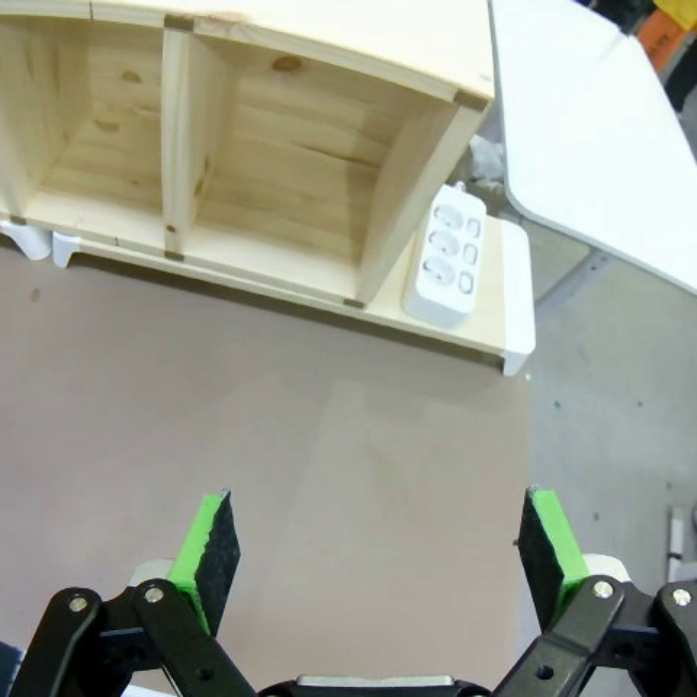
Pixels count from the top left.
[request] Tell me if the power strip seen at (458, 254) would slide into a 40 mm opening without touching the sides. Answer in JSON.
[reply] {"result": false}
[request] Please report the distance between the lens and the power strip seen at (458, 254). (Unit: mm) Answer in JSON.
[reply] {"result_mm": 570}
